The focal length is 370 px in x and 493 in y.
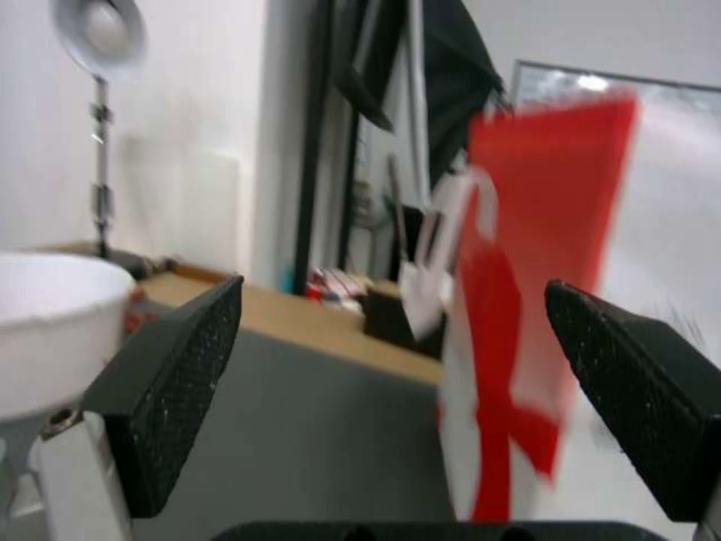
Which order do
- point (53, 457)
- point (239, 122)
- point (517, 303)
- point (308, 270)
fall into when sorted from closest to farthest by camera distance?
point (53, 457)
point (517, 303)
point (239, 122)
point (308, 270)

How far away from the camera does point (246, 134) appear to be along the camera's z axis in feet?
2.84

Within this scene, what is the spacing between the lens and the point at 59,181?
0.97 metres

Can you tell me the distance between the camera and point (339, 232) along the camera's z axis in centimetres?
153.5

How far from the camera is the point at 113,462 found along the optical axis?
6.7 centimetres

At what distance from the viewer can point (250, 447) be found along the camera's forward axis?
0.41 meters

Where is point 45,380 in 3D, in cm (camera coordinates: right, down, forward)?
(-33.9, 8.5, 38.2)

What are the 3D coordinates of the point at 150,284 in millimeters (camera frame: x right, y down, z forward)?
(-468, 18, 792)

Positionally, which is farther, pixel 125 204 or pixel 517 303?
pixel 125 204

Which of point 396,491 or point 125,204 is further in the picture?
point 125,204

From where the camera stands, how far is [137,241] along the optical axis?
0.96 meters

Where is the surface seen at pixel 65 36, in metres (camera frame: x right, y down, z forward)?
(-0.476, -0.285, 0.571)

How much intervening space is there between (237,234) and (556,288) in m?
0.84

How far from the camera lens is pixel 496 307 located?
0.26m

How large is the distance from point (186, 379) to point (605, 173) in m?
0.18

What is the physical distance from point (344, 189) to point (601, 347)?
1420 millimetres

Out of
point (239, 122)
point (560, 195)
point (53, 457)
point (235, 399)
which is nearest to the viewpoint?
point (53, 457)

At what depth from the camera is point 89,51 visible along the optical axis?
592mm

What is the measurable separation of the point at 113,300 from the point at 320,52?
69.5cm

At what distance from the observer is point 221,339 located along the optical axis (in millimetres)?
104

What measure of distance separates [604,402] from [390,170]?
2857 millimetres

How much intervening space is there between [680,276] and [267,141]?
0.88 metres

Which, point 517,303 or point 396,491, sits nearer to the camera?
point 517,303
